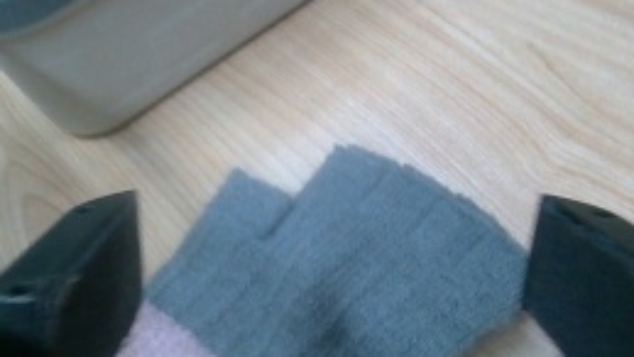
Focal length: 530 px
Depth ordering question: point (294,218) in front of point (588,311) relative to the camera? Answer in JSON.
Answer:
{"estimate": false}
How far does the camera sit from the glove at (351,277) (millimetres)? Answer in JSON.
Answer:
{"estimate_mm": 190}
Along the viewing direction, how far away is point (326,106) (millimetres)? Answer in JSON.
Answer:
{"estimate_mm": 253}
